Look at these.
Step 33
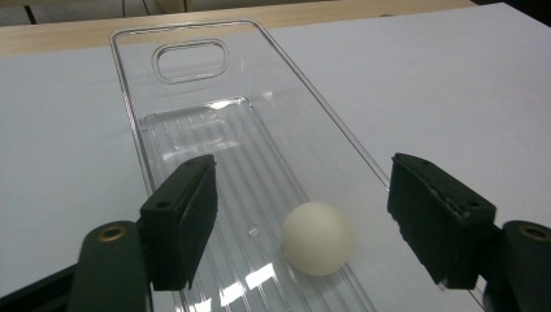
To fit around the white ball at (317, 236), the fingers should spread 1.6 inches.
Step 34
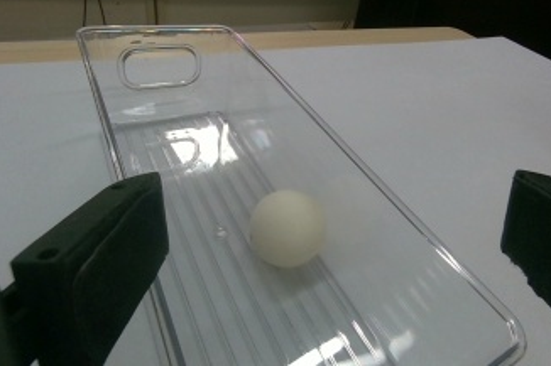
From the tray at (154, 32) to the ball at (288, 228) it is 6.4 inches.
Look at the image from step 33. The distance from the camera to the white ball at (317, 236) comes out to 5.9 inches.
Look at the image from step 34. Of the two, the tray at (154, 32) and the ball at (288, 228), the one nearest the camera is the ball.
